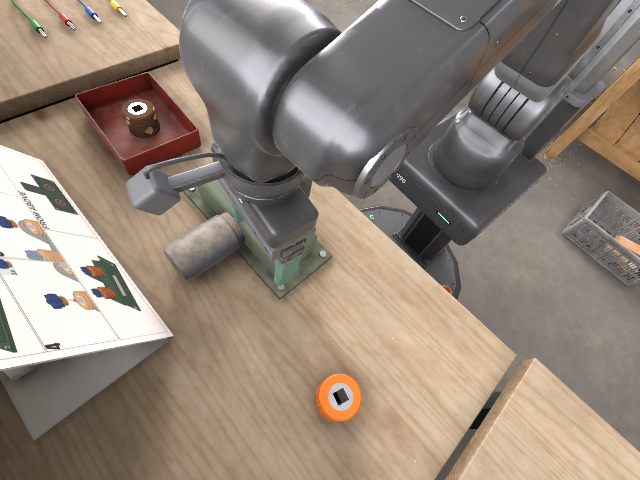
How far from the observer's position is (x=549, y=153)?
211.0 centimetres

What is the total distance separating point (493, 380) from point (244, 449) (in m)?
0.40

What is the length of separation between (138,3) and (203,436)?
989 mm

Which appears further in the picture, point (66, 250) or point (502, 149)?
point (502, 149)

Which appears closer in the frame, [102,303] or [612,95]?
[102,303]

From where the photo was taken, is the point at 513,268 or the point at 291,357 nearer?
the point at 291,357

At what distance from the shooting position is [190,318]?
520 millimetres

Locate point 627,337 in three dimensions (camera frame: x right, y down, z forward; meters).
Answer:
(1.430, 0.453, 1.568)

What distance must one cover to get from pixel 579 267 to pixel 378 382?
173.6 centimetres

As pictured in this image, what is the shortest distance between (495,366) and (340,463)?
29.5cm

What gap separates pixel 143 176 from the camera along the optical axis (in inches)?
9.02

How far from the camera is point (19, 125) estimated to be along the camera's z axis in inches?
25.50

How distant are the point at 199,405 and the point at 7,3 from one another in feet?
3.26

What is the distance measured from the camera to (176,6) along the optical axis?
7.598ft

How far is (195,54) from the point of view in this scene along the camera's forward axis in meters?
0.18

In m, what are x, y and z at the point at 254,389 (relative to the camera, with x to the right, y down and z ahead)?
(-0.094, 0.215, 0.485)

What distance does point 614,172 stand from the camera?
7.042 feet

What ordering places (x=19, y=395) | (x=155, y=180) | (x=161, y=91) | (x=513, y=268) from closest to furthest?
(x=155, y=180) → (x=19, y=395) → (x=161, y=91) → (x=513, y=268)

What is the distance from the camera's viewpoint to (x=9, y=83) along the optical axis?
0.66 metres

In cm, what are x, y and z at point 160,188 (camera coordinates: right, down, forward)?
(-10.8, -3.5, 22.8)

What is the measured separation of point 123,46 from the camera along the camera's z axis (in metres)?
0.76

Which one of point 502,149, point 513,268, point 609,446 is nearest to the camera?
point 609,446

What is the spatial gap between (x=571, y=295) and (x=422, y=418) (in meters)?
1.56
